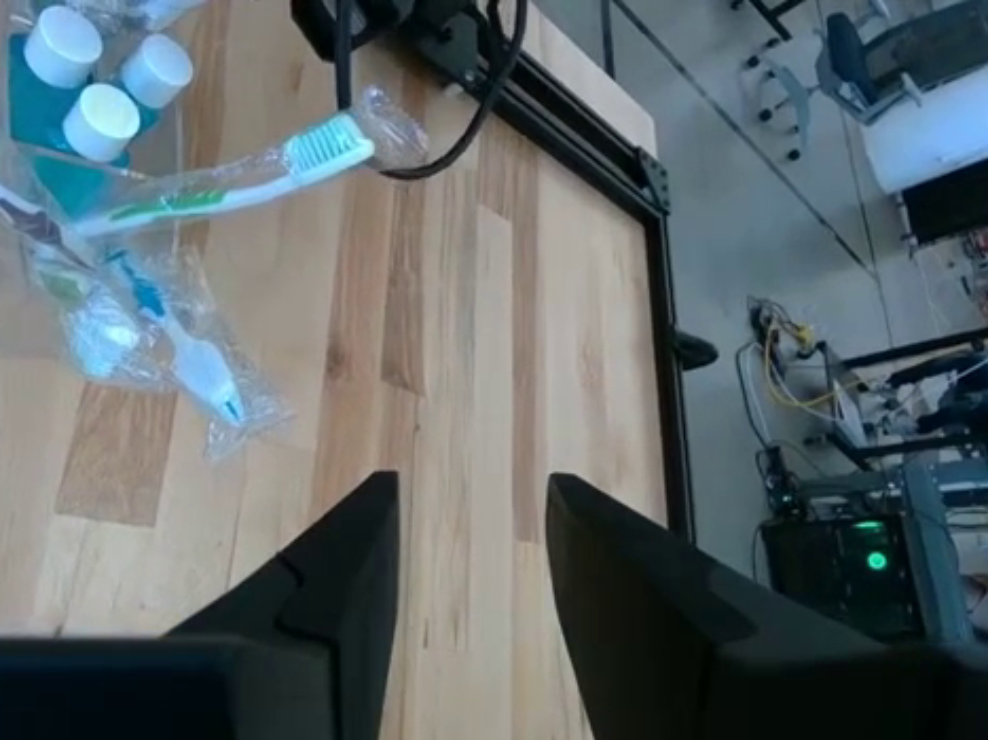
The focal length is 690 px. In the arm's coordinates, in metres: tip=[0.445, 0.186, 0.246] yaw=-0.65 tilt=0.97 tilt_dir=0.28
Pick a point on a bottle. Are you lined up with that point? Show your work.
Bottle: pixel (157, 70)
Going straight down, the gripper lands at: (40, 589)
Gap right in the picture ~ -0.018 m (as if seen from straight overhead; perspective puts the point's pixel right of the landing spot)
Gap up in the picture ~ 0.195 m
Picture right, in the arm's axes = (cos(yaw), sin(yaw)) = (cos(-0.65), sin(-0.65)) = (0.796, -0.605)
Picture up, in the arm's axes = (-sin(yaw), cos(yaw)) = (0.605, 0.796)
Move = gap right * picture right + gap up * picture up = -0.018 * (0.796, -0.605) + 0.195 * (0.605, 0.796) = (0.104, 0.166) m
Target = tip + move = (0.445, 0.186) + (0.104, 0.166) = (0.549, 0.352) m
Length of the move = sqrt(0.104**2 + 0.166**2) = 0.196 m
Lined up (within 0.02 m)? 0.196 >= 0.02, so no
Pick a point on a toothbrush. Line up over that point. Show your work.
Toothbrush: pixel (331, 146)
Going straight down, the gripper lands at: (40, 589)
Gap right in the picture ~ 0.015 m
Gap up in the picture ~ 0.123 m
Picture right, in the arm's axes = (cos(yaw), sin(yaw)) = (cos(-0.65), sin(-0.65)) = (0.796, -0.605)
Picture up, in the arm's axes = (-sin(yaw), cos(yaw)) = (0.605, 0.796)
Move = gap right * picture right + gap up * picture up = 0.015 * (0.796, -0.605) + 0.123 * (0.605, 0.796) = (0.086, 0.089) m
Target = tip + move = (0.445, 0.186) + (0.086, 0.089) = (0.531, 0.275) m
Length of the move = sqrt(0.086**2 + 0.089**2) = 0.124 m
Lined up before moving (within 0.02 m)? 0.124 >= 0.02, so no
